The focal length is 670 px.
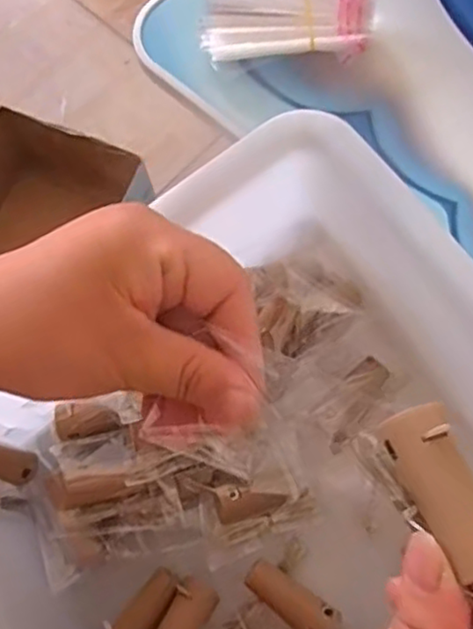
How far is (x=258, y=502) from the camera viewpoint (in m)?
0.368

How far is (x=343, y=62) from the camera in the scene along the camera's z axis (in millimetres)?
410

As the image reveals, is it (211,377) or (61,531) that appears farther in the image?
(61,531)

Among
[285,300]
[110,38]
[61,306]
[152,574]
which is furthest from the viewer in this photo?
[110,38]

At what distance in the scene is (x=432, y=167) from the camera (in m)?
0.401

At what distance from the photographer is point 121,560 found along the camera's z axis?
15.14 inches

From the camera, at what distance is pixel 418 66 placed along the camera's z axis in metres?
0.416

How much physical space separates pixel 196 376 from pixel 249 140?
14.1 cm

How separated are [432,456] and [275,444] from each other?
0.184 meters

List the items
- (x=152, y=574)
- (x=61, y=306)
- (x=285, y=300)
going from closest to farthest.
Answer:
(x=61, y=306) → (x=285, y=300) → (x=152, y=574)

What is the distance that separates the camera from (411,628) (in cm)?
20.0

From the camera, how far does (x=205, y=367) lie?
0.236 meters

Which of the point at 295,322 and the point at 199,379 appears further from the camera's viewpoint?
the point at 295,322

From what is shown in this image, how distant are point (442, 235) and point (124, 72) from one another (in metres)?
0.851

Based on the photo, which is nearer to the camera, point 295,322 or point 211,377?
point 211,377

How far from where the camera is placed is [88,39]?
1.109 m

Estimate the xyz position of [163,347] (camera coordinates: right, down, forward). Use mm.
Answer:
(-25, 11, 234)

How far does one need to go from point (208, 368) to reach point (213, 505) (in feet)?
0.522

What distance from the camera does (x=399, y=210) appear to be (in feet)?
1.141

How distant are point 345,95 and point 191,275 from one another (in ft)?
0.758

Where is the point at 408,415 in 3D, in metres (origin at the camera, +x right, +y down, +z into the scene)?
(0.053, 0.031, 0.210)

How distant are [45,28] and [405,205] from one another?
0.980 m

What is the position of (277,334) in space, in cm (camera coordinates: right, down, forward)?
(2.1, 1.0, 34.9)
